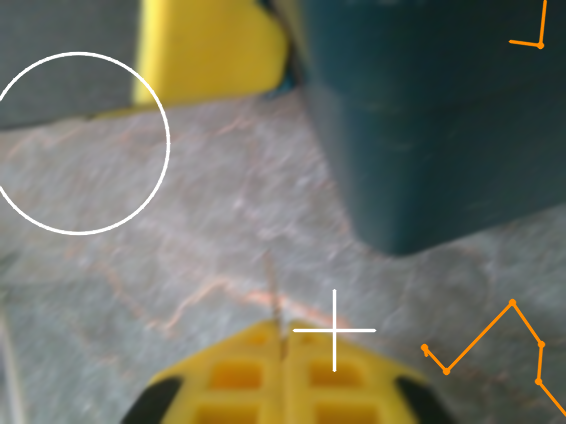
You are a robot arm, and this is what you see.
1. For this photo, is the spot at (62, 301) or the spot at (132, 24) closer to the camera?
Depth-wise, of the spot at (62, 301) and the spot at (132, 24), the nearer is the spot at (132, 24).
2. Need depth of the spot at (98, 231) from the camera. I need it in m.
The distance between the lens and the spot at (98, 231) is 0.25 m.
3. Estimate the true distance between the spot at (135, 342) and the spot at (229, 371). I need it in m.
The 3D distance between the spot at (135, 342) and the spot at (229, 371) comes to 0.15 m.
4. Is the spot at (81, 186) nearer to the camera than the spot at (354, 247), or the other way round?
In this photo, of the spot at (354, 247) and the spot at (81, 186), the one closer to the camera is the spot at (354, 247).
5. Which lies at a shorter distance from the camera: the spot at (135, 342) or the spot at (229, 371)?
For the spot at (135, 342) versus the spot at (229, 371), closer to the camera is the spot at (229, 371).
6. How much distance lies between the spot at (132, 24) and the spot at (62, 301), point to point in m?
As the crow flies, the spot at (132, 24) to the spot at (62, 301) is 0.25 m.
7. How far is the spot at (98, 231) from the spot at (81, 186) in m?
The real-world distance between the spot at (98, 231) and the spot at (81, 186) is approximately 0.06 m.
